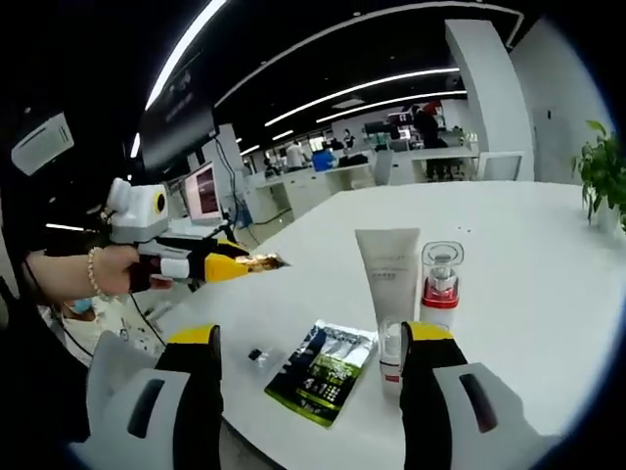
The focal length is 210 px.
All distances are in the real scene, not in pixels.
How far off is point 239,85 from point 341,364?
397.2cm

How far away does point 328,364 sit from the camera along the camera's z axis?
0.830ft

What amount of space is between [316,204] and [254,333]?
2.682 m

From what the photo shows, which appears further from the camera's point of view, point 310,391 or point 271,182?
point 271,182

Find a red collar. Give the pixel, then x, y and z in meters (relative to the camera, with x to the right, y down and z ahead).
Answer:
(440, 302), at (0.115, 0.059, 0.150)

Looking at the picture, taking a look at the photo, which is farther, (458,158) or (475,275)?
(458,158)

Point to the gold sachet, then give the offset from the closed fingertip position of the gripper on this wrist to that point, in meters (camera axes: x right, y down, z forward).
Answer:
(264, 262), offset (-0.067, -0.022, 0.119)

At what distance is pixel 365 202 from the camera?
0.930 m

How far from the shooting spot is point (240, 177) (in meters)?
3.914

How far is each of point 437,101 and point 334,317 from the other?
19.040 feet

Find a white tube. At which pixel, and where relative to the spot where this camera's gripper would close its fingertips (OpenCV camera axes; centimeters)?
(387,272), offset (6.2, -2.0, 5.7)

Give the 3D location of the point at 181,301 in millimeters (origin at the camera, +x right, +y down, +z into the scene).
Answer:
(-411, 210, 545)

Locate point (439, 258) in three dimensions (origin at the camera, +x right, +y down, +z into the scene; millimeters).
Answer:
(110, 19, 151)

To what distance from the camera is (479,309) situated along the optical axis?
23.3 cm

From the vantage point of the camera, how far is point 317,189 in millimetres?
2825

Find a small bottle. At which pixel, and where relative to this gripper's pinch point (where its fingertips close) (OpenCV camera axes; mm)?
(391,343), offset (57, 35, 19)

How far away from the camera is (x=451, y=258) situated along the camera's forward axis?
14.2 centimetres

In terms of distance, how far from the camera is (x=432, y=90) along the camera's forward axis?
354.2cm

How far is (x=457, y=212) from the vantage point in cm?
55.5

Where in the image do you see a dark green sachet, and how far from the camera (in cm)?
(322, 373), 24.1 cm

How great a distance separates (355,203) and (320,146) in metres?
4.987
